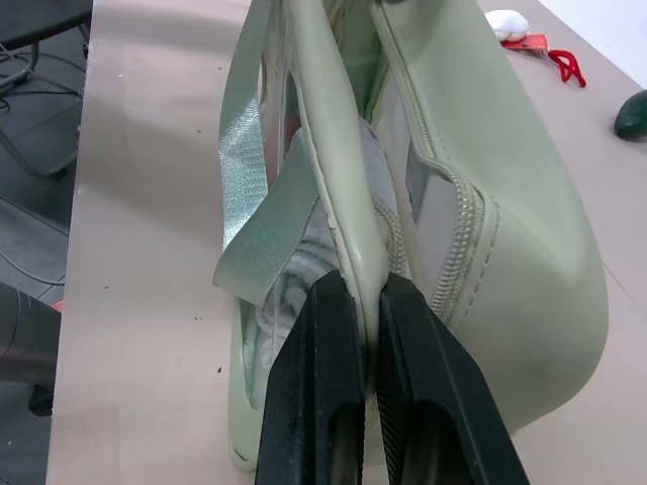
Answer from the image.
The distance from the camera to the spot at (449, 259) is 8.5 centimetres.
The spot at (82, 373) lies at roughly 17.1 centimetres from the camera.
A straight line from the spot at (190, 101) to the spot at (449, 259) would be 27.4 centimetres long.
